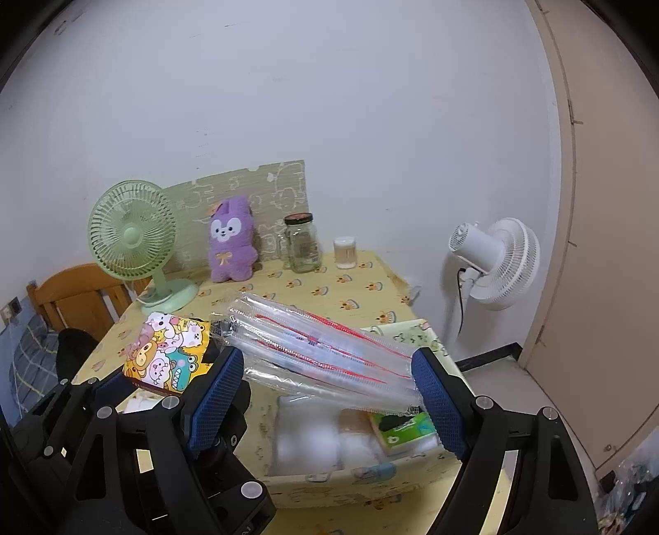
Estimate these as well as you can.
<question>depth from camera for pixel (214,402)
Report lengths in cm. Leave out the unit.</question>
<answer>7.7</answer>
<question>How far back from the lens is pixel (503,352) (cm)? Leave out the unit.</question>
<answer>112.4</answer>
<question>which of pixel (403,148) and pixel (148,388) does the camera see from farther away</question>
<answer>pixel (403,148)</answer>
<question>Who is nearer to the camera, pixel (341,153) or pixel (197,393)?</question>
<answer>pixel (197,393)</answer>
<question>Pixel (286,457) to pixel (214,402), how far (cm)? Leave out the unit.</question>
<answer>20.3</answer>
